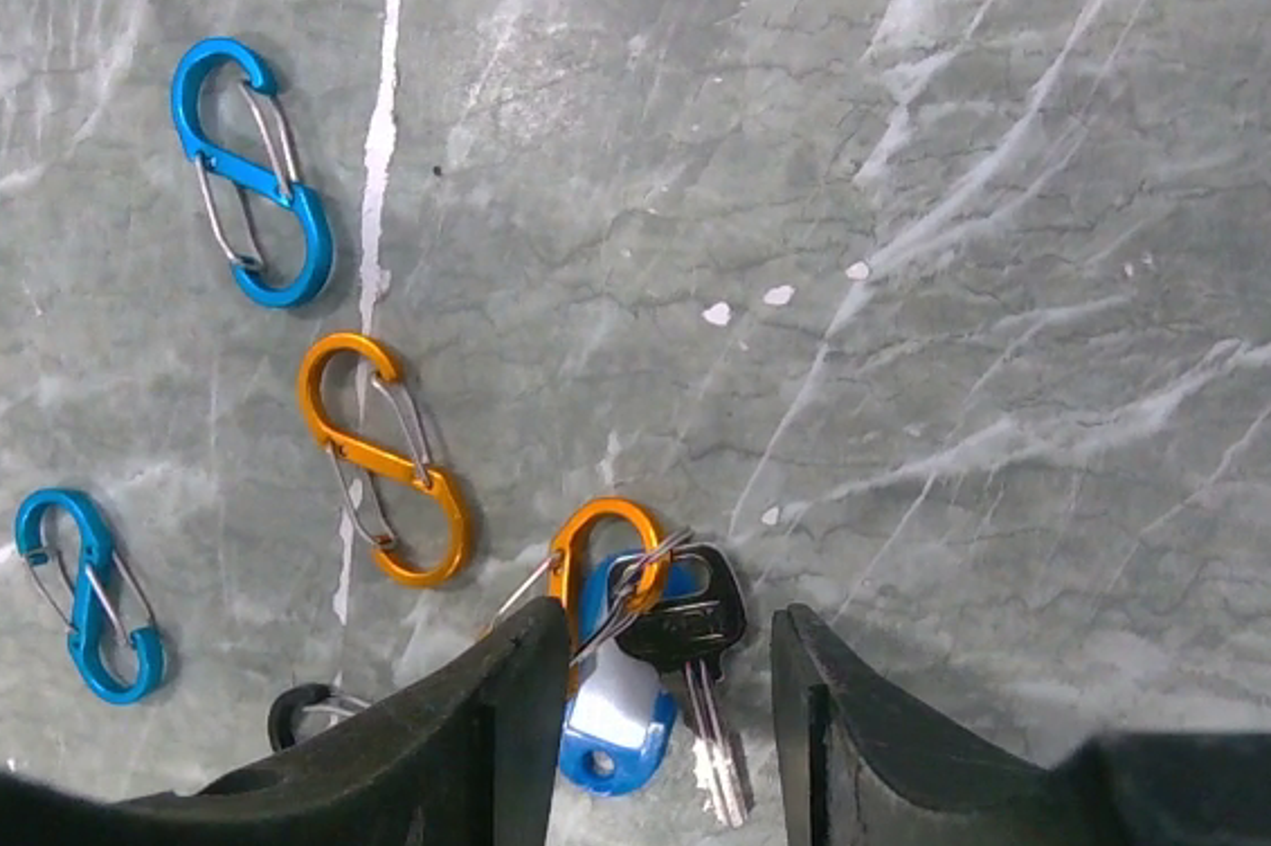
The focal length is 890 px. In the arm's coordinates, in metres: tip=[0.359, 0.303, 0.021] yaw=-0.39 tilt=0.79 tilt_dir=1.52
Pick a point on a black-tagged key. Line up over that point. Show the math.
Black-tagged key: pixel (693, 628)
Going straight down, the gripper lands at: (695, 603)
Offset right in the image ≈ 0.000 m
Offset up in the image ≈ -0.004 m
Image right, in the arm's axes = (cos(yaw), sin(yaw)) = (cos(-0.39), sin(-0.39)) = (0.925, -0.380)
Image up, in the arm's axes = (-sin(yaw), cos(yaw)) = (0.380, 0.925)
Move = offset right · image right + offset up · image up = 0.000 · (0.925, -0.380) + (-0.004) · (0.380, 0.925) = (-0.002, -0.004) m
New position = tip + move = (0.359, 0.303) + (-0.002, -0.004) = (0.357, 0.299) m
Distance to move = √((-0.002)² + (-0.004)²) = 0.004 m
Lined up already (within 0.02 m)? 0.004 < 0.02, so yes
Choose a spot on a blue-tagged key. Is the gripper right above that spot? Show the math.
Blue-tagged key: pixel (619, 714)
Going straight down, the gripper lands at: (695, 603)
Offset right in the image ≈ -0.015 m
Offset up in the image ≈ -0.022 m
Image right, in the arm's axes = (cos(yaw), sin(yaw)) = (cos(-0.39), sin(-0.39)) = (0.925, -0.380)
Image up, in the arm's axes = (-sin(yaw), cos(yaw)) = (0.380, 0.925)
Move = offset right · image right + offset up · image up = -0.015 · (0.925, -0.380) + (-0.022) · (0.380, 0.925) = (-0.022, -0.015) m
New position = tip + move = (0.359, 0.303) + (-0.022, -0.015) = (0.337, 0.288) m
Distance to move = √((-0.022)² + (-0.015)²) = 0.027 m
Lined up (within 0.02 m)? 0.027 ≥ 0.02, so no
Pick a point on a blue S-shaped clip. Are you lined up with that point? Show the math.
Blue S-shaped clip: pixel (277, 181)
Going straight down, the gripper lands at: (695, 603)
Offset right in the image ≈ -0.080 m
Offset up in the image ≈ 0.075 m
Image right, in the arm's axes = (cos(yaw), sin(yaw)) = (cos(-0.39), sin(-0.39)) = (0.925, -0.380)
Image up, in the arm's axes = (-sin(yaw), cos(yaw)) = (0.380, 0.925)
Move = offset right · image right + offset up · image up = -0.080 · (0.925, -0.380) + 0.075 · (0.380, 0.925) = (-0.046, 0.100) m
New position = tip + move = (0.359, 0.303) + (-0.046, 0.100) = (0.313, 0.403) m
Distance to move = √((-0.046)² + 0.100²) = 0.110 m
Lined up (within 0.02 m)? 0.110 ≥ 0.02, so no
